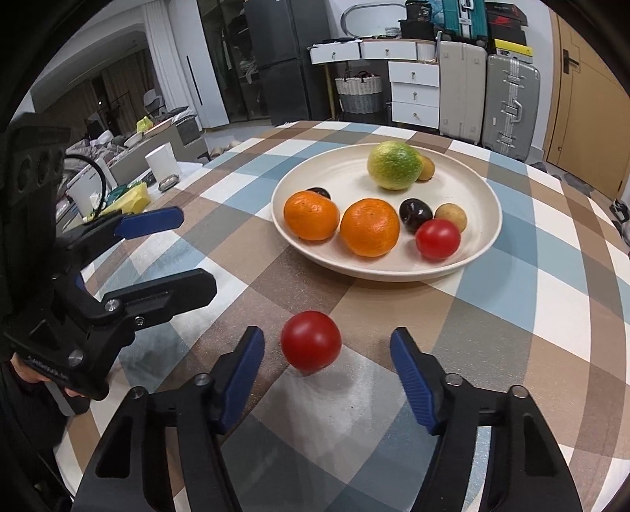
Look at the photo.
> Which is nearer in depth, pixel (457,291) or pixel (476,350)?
pixel (476,350)
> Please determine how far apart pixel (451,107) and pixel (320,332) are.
168.6 centimetres
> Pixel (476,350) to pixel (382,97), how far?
193.3 centimetres
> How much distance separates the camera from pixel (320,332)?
11.3 centimetres
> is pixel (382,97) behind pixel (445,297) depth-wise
yes
